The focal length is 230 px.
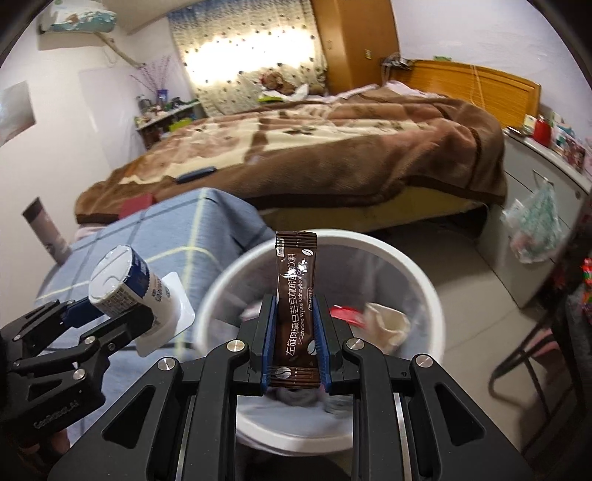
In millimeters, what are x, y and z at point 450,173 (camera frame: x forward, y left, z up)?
(565, -510, 228)

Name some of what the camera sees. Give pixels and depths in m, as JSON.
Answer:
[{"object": "cream cloth", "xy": [385, 322], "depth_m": 0.237}, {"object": "bin", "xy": [414, 275], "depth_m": 0.207}, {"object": "brown coffee sachet", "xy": [296, 296], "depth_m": 0.122}]

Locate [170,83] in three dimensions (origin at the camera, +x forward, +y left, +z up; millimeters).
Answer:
(1849, 1368, 1859)

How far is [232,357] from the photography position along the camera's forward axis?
71 mm

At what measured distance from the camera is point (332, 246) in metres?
0.28

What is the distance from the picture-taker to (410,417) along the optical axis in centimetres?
5.2

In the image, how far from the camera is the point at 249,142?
840 millimetres

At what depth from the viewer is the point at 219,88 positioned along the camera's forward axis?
2013mm

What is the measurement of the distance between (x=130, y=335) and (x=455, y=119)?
1.07 m

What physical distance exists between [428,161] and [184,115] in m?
2.32

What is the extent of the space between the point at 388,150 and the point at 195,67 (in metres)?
2.44

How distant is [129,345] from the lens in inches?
7.95

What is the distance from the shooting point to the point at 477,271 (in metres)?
0.71

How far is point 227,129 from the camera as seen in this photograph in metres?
1.06

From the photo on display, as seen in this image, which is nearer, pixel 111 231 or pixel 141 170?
pixel 111 231

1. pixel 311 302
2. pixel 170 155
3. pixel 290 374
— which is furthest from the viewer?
pixel 170 155

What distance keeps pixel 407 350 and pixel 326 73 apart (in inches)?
106.07

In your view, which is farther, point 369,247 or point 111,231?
point 111,231
